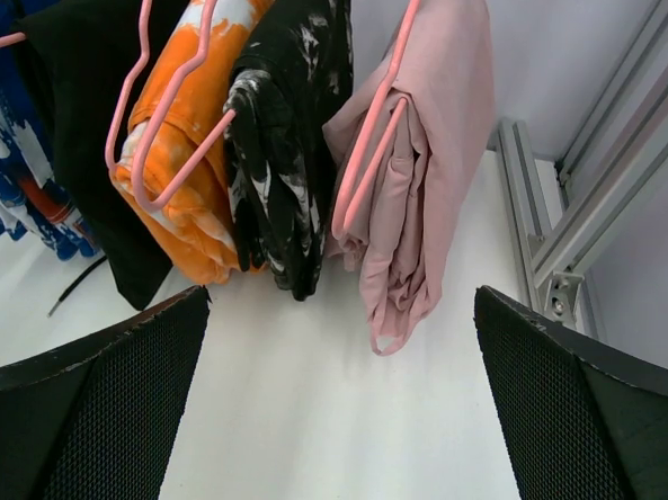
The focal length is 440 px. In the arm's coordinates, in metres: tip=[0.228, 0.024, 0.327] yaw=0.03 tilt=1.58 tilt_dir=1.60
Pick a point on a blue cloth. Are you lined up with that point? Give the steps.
Blue cloth: pixel (27, 201)
Where the gripper would land, going straight down: (313, 490)
Offset right in the image: about -0.272 m
Offset up in the image: about 0.198 m
Image right, in the arm's axes = (cos(yaw), sin(yaw)) = (cos(0.03), sin(0.03)) = (1.000, 0.030)
Image up, in the arm's axes = (-sin(yaw), cos(yaw)) = (-0.030, 1.000)
Move = offset right * image right + offset up * image up = -0.272 * (1.000, 0.030) + 0.198 * (-0.030, 1.000) = (-0.278, 0.190) m
Target = tip + move = (0.228, 0.024) + (-0.278, 0.190) = (-0.050, 0.214) m
Length of the move = sqrt((-0.278)^2 + 0.190^2) = 0.337 m
Lined up (within 0.02 m)? 0.337 >= 0.02, so no
